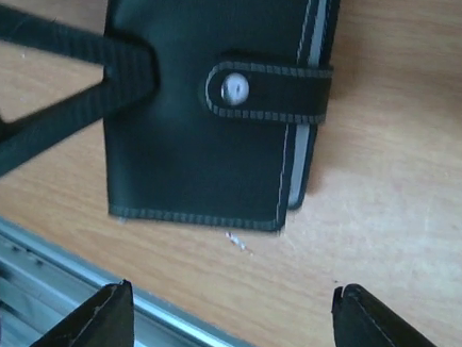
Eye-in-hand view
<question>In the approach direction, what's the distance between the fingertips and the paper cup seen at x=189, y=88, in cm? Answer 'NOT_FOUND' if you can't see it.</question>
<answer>NOT_FOUND</answer>
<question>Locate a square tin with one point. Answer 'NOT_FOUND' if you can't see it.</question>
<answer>NOT_FOUND</answer>
